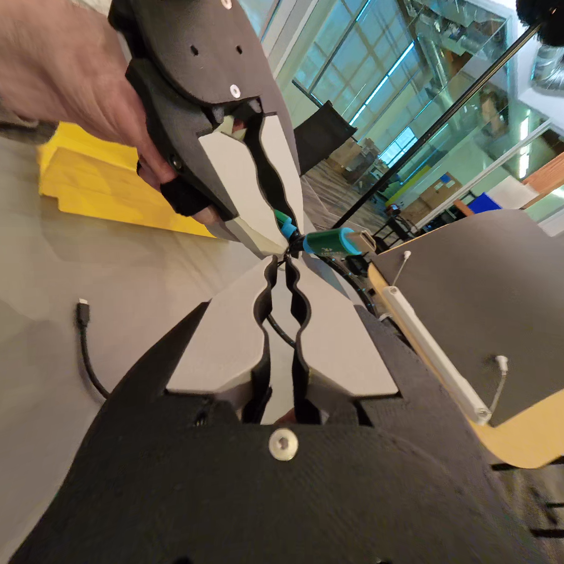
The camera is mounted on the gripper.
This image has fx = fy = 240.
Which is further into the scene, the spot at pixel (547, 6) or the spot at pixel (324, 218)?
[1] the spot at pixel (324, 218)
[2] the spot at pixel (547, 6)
1
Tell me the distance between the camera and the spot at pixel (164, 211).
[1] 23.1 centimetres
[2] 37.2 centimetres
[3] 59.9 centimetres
2
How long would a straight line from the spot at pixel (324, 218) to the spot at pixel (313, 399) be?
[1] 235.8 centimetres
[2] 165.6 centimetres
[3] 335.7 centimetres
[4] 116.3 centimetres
3
